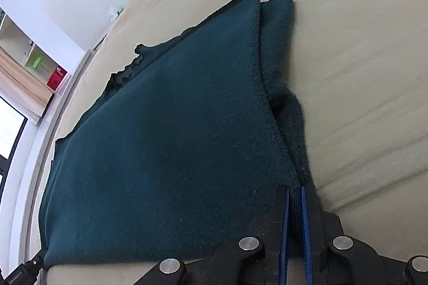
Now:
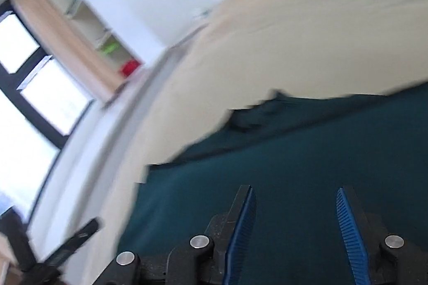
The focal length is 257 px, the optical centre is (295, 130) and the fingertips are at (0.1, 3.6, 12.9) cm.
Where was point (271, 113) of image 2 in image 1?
[136, 65]
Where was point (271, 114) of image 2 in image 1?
[136, 65]
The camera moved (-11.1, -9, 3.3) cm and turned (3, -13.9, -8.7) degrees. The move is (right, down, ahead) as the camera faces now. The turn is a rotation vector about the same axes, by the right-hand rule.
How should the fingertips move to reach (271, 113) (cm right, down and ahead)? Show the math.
In image 1: (136, 65)
Lens distortion: too large to triangulate
Depth by eye ~ 36.8 cm
Right of the camera = (x - centre x) * depth / focal length = (271 - 295) * 36.8 / 257 = -3.4 cm
Down from the camera = (y - centre y) * depth / focal length = (113 - 130) * 36.8 / 257 = -2.4 cm
From the fingertips = (right, down, depth) - fingertips = (-3.4, -2.4, 36.8) - (0.1, 3.6, 12.9) = (-3.5, -6.0, 23.9) cm
Would closing now pinch that exact spot? no
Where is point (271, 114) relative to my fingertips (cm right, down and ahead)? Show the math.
In image 1: (136, 65)
Lens distortion: too large to triangulate
Depth by eye ~ 36.8 cm
Right of the camera = (x - centre x) * depth / focal length = (271 - 295) * 36.8 / 257 = -3.4 cm
Down from the camera = (y - centre y) * depth / focal length = (114 - 130) * 36.8 / 257 = -2.3 cm
From the fingertips = (right, down, depth) - fingertips = (-3.4, -2.3, 36.8) - (0.1, 3.6, 12.9) = (-3.5, -5.9, 23.9) cm
Would closing now pinch that exact spot? no
